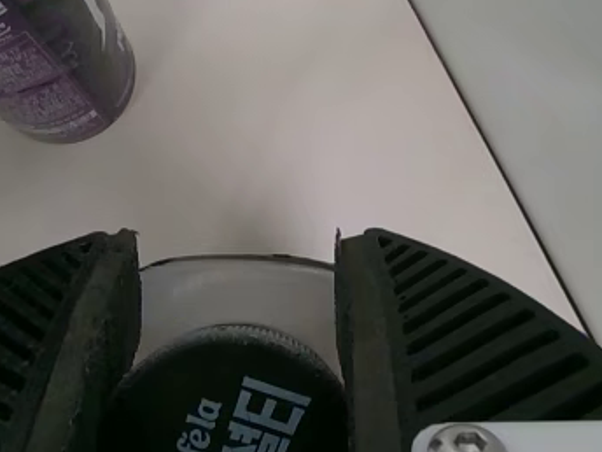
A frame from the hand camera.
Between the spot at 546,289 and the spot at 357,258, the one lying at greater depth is the spot at 546,289.
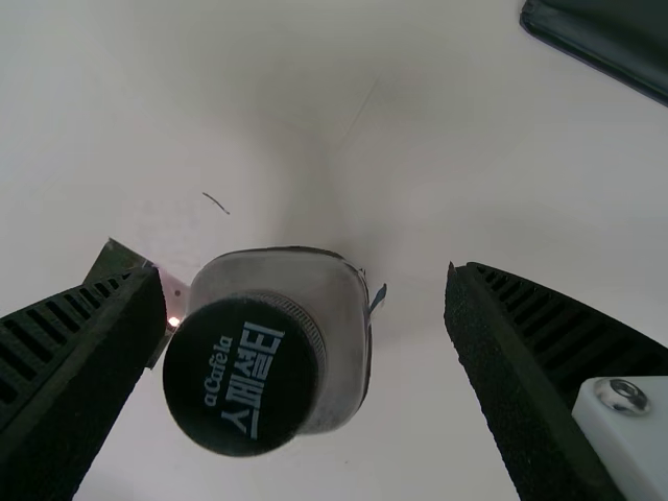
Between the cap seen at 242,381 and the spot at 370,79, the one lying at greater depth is the spot at 370,79.
